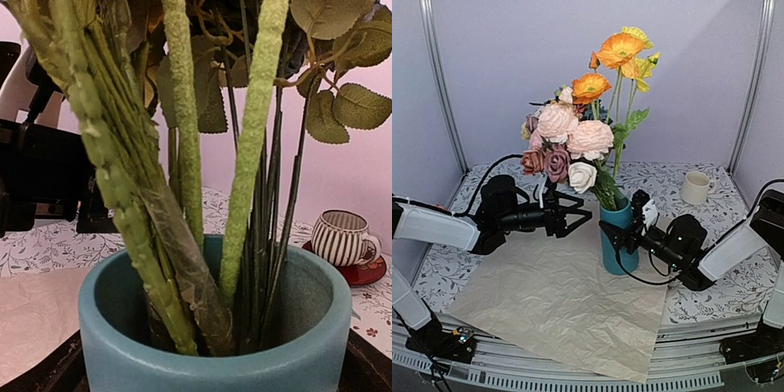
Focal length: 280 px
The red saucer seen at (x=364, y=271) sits 15.2 inches from the camera.
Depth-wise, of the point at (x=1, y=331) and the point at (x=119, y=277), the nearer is the point at (x=119, y=277).
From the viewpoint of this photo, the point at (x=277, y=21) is 2.2 inches away.
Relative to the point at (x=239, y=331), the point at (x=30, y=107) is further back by 2.5 inches.
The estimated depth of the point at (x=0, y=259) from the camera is 17.1 inches.
